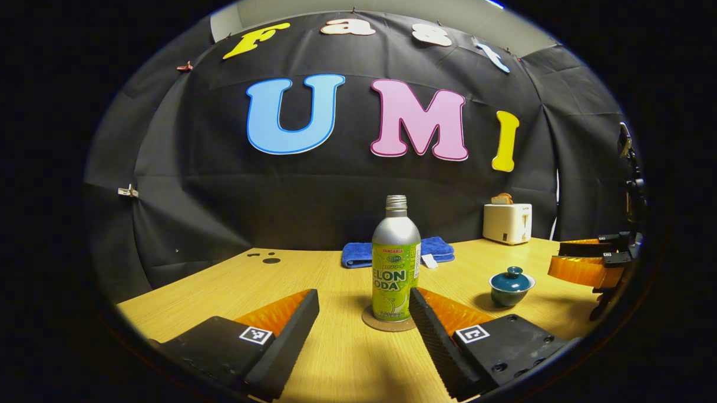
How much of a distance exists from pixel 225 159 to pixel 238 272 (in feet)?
1.16

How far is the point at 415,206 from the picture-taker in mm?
518

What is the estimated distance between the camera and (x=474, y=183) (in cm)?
53.0

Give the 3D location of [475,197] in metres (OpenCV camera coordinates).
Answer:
(0.387, -0.017, 0.541)

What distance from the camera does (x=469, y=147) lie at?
0.50 meters

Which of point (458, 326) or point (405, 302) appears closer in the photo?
point (458, 326)

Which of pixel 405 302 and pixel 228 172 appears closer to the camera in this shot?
pixel 405 302

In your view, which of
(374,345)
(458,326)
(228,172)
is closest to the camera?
(458,326)

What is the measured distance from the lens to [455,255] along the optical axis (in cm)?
44.0

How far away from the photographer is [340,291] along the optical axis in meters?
0.28

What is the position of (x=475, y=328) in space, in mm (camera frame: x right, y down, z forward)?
(56, 69, 57)

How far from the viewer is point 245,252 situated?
1.571ft

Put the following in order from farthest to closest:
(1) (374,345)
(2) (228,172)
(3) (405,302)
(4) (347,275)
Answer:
(2) (228,172)
(4) (347,275)
(3) (405,302)
(1) (374,345)

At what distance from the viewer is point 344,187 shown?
48.2cm

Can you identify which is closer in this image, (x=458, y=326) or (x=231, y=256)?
(x=458, y=326)

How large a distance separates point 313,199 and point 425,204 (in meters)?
0.31

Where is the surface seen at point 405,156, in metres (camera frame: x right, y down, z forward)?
(0.125, -0.136, 0.479)

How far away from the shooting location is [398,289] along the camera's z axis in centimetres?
18.0

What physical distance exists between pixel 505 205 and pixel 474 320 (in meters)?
0.60

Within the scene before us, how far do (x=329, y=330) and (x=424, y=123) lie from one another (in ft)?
1.82

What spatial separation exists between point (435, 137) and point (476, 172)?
0.654ft

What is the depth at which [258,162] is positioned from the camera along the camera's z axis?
44.6 cm

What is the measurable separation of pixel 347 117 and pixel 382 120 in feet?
0.29
